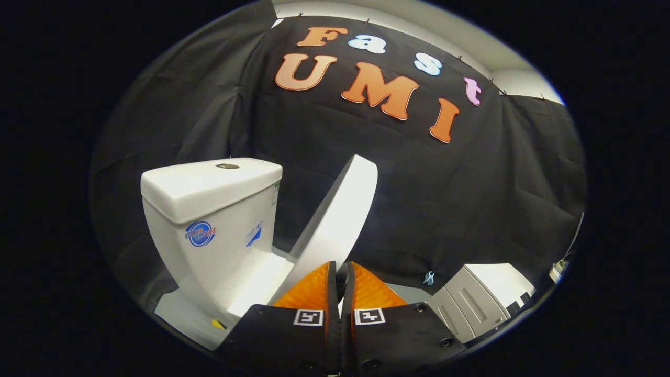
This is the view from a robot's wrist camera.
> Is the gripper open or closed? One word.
Closed
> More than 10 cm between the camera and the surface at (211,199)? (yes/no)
Yes
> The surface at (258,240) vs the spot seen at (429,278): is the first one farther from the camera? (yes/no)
No
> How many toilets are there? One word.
One
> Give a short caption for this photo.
Gripper facing a white toilet
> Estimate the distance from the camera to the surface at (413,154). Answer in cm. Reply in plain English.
About 94.7 cm from the camera.
